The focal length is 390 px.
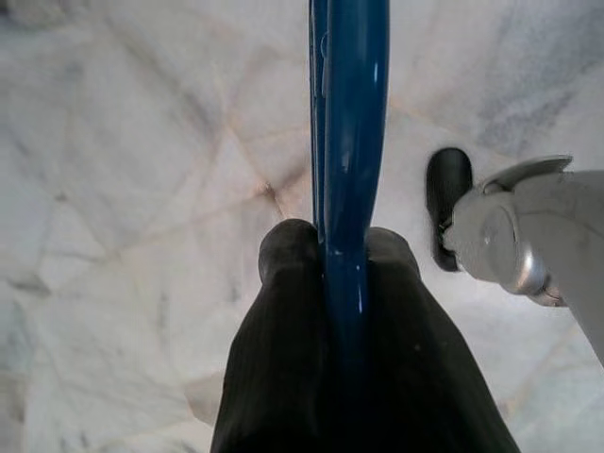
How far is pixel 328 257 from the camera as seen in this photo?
0.068 metres

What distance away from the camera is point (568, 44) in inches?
20.56

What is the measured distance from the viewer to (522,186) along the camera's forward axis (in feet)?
0.887

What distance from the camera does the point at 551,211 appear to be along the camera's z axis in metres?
0.228

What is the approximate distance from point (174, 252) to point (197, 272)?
61mm

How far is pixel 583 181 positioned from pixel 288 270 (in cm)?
21.0

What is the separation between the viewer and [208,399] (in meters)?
0.816

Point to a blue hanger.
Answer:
(349,141)

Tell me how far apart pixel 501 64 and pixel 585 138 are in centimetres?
15.9

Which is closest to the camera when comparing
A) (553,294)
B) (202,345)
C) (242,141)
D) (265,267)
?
(265,267)

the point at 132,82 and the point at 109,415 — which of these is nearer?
the point at 132,82

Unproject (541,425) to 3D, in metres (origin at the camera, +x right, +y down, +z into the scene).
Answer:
(0.408, 0.342, 0.662)

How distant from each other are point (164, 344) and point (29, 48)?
0.687 meters

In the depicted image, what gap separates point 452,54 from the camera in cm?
55.5

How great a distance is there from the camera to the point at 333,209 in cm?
6.4

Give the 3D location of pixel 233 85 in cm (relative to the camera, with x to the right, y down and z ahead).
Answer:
(-12.3, -24.1, 63.8)

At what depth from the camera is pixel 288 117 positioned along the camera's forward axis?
2.064 feet

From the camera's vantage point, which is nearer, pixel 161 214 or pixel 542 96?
pixel 542 96
